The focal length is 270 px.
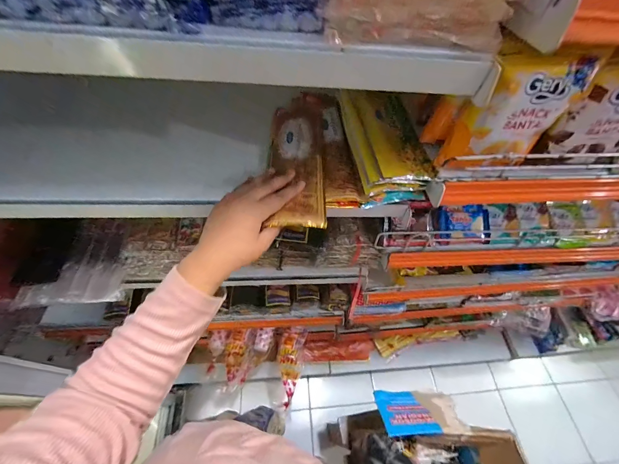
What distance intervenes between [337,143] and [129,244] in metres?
0.407

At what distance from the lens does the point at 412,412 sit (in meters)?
0.598

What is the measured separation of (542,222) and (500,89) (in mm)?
420

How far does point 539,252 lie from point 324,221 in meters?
0.531

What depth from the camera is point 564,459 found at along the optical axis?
1.240 meters

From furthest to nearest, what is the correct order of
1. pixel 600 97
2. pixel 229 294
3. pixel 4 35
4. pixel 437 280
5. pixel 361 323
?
pixel 361 323 → pixel 229 294 → pixel 437 280 → pixel 600 97 → pixel 4 35

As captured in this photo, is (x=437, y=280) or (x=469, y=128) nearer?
(x=469, y=128)

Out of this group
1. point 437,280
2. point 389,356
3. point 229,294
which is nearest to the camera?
point 437,280

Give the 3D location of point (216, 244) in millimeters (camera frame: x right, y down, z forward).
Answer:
(-109, 14, 318)

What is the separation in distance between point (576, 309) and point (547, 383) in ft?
1.393

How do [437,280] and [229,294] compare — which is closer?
[437,280]

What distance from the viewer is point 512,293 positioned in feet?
2.766

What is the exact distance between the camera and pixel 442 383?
130.6 cm

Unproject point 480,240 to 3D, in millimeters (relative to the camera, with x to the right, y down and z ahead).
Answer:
(339, 16, 542)

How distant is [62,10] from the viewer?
0.644ft

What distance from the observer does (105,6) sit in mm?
196

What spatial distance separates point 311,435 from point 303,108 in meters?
1.249

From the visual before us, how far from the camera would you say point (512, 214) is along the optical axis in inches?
21.88

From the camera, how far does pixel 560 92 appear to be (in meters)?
0.279

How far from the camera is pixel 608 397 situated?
1.288m

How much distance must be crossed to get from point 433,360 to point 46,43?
5.101 feet

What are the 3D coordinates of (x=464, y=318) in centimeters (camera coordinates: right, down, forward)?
(58.2, 32.6, 102.6)

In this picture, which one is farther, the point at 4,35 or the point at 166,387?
the point at 166,387
